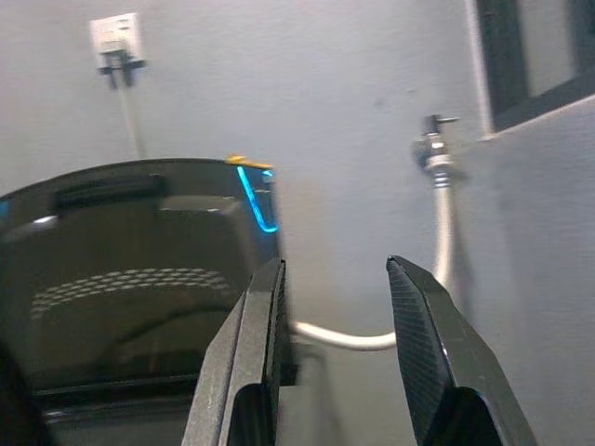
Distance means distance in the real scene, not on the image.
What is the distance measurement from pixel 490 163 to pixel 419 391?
58.2cm

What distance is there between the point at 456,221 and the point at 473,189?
0.185ft

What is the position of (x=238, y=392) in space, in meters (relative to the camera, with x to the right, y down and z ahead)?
(-0.011, 0.031, 0.067)

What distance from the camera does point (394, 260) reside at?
0.364 ft

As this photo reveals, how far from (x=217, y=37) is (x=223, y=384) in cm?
67.9

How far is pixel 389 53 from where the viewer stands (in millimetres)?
609

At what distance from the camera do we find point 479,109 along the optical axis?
589 millimetres

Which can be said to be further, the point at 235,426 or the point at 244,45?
the point at 244,45

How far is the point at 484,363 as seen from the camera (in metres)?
0.071

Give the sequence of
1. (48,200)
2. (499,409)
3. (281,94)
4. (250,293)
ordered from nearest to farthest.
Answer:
(499,409) → (250,293) → (48,200) → (281,94)

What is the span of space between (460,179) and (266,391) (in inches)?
23.29

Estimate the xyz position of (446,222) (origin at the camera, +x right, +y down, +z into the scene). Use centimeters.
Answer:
(23.2, 0.6, 58.7)

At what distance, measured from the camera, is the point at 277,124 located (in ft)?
2.076

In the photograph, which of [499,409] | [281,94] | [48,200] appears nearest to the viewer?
[499,409]

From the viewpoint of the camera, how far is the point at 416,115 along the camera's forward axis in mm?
603

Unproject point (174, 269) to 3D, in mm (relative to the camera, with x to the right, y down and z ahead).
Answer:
(-165, 68, 502)

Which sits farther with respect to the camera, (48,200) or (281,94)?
(281,94)

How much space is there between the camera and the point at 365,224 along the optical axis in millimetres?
615

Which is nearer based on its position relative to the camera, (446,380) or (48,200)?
(446,380)

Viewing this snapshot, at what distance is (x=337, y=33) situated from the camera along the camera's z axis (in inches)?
24.38

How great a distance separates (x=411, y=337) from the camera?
88 mm

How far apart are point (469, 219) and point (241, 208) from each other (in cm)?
35.6

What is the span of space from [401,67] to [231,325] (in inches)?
24.25
